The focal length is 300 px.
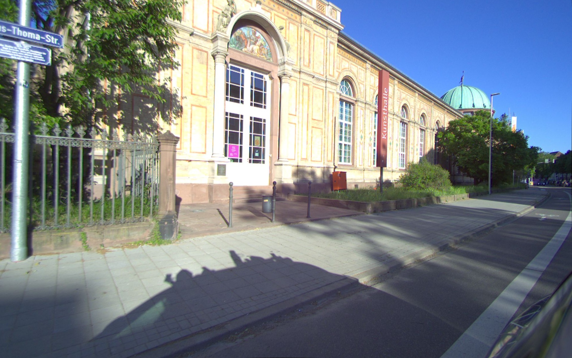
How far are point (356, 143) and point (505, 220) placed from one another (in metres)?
11.3

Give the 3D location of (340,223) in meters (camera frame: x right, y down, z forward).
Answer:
(1.64, 1.29, 8.28)

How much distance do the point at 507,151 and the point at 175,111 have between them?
33.4 metres

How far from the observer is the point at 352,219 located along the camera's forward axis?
892 centimetres

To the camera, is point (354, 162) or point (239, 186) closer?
point (239, 186)

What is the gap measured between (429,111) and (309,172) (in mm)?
21945

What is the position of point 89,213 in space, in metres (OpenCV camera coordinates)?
(-3.63, 0.69, 5.57)

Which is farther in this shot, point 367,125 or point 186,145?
point 367,125

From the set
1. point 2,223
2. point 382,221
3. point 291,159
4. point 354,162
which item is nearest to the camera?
point 2,223

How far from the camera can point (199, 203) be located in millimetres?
10937

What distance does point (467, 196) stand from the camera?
20170mm

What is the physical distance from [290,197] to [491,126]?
2875 cm

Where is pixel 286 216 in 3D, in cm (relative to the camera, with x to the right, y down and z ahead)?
(14, 116, 876)

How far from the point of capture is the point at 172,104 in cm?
1093

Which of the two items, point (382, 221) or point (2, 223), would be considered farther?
point (382, 221)

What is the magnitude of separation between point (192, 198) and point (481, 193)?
22.8 m

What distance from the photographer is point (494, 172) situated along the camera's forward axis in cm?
3022

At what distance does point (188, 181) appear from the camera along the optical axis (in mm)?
11242

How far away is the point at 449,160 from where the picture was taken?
127ft

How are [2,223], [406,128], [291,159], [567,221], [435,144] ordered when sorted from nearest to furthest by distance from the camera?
[2,223], [567,221], [291,159], [406,128], [435,144]

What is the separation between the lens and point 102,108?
939 cm

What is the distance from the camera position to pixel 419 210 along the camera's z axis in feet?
38.8

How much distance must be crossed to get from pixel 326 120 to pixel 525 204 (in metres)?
11.4
